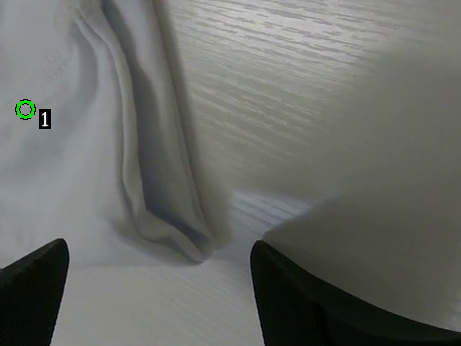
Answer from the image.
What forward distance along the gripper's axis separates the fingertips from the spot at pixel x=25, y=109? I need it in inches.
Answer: about 3.0 inches
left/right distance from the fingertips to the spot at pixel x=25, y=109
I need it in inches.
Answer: left by 2.7 inches
